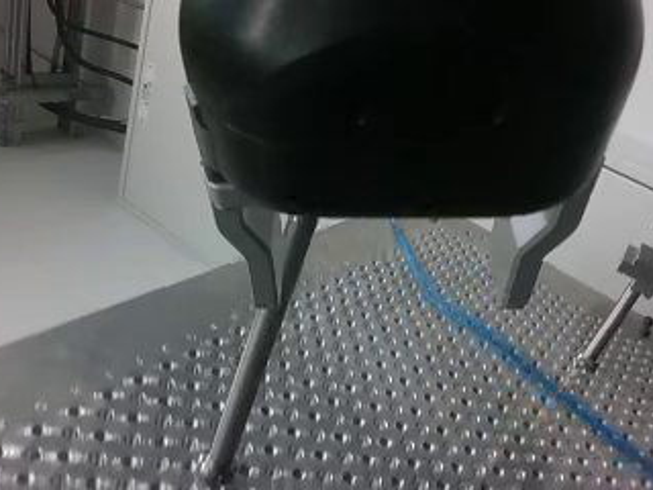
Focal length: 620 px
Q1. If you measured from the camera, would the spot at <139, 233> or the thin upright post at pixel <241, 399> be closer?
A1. The thin upright post at pixel <241, 399> is the nearer one.

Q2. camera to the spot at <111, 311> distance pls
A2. About 38.7 centimetres.

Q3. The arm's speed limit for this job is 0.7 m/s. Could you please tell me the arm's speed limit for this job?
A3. The arm's speed limit for this job is 0.7 m/s.

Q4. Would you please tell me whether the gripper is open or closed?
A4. It is open.

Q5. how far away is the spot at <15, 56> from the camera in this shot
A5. Roughly 179.8 centimetres.

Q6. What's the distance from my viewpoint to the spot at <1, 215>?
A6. The camera is 156.8 centimetres from the spot at <1, 215>.

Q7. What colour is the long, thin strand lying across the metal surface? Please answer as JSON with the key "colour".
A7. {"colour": "blue"}

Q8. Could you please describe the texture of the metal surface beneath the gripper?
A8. The metal surface is covered in a regular pattern of small raised bumps or dimples.

